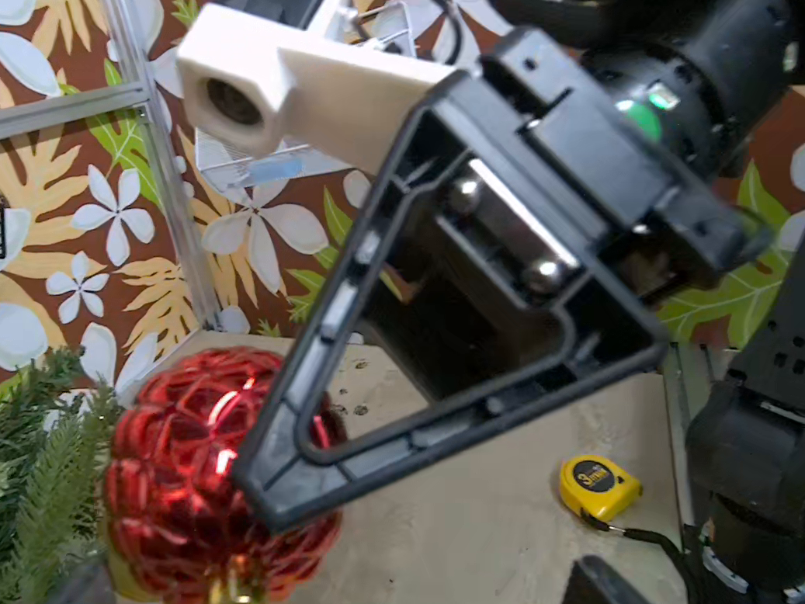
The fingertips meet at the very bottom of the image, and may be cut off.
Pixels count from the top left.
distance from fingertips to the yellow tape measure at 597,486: 442 mm
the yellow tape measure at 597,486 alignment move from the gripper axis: 225 mm to the right; 262 mm down
